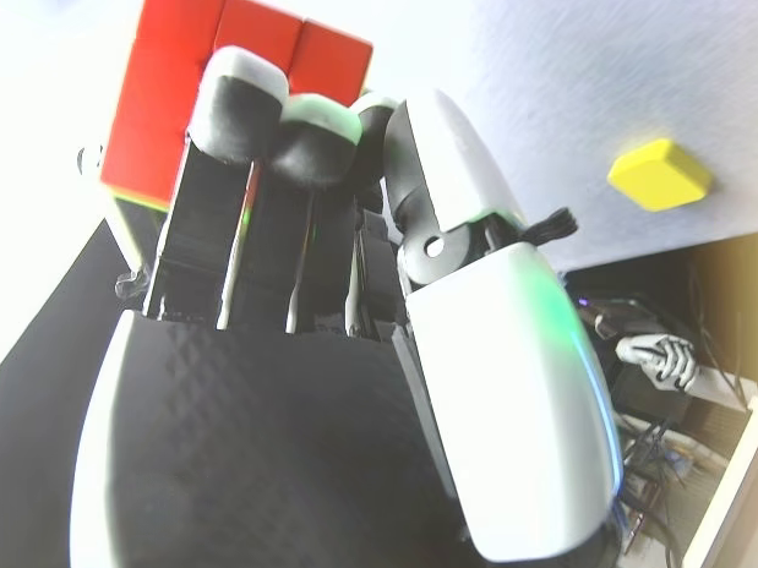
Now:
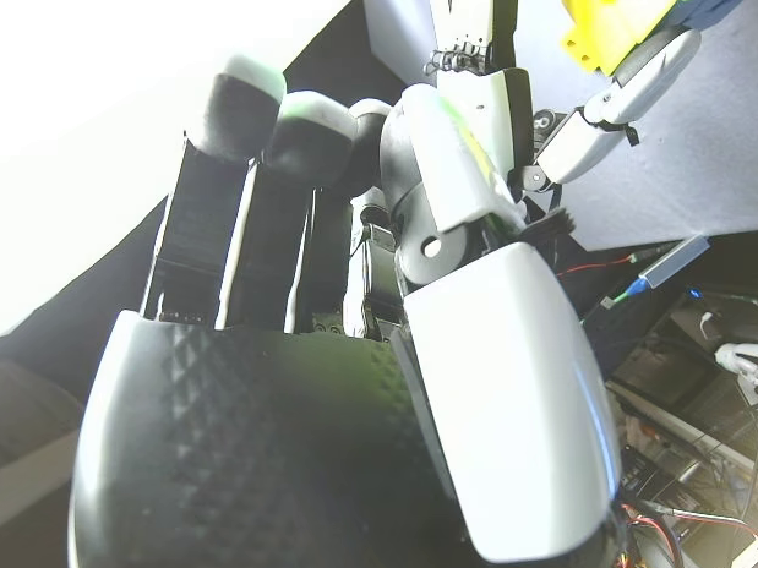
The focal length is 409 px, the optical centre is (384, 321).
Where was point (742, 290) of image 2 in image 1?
[623, 294]
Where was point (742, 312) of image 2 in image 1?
[627, 310]
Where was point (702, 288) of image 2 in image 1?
[588, 297]
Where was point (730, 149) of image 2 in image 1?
[562, 204]
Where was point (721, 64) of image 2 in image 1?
[530, 139]
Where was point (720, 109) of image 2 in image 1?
[542, 174]
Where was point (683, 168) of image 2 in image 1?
[530, 221]
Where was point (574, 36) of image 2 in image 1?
hidden
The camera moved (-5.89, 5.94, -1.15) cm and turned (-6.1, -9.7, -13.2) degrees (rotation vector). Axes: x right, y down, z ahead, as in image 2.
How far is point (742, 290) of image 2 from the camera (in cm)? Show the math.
Match in image 1: (623, 294)
Lens distortion: too large to triangulate
Depth: about 98.0 cm
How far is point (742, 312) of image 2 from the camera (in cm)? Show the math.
Match in image 1: (627, 310)
Lens distortion: too large to triangulate
Depth: about 103.7 cm
